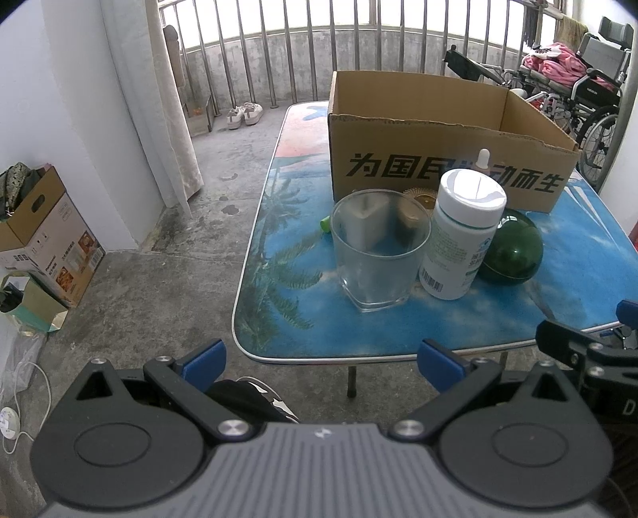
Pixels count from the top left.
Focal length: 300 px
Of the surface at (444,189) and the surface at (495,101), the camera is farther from the surface at (495,101).
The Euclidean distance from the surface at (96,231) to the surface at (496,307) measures 54.3in.
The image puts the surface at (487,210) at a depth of 7.1in.
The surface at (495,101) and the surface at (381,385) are 26.4in apart.
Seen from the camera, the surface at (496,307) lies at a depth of 10.0in.
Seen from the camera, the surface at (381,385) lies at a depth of 27.2in.
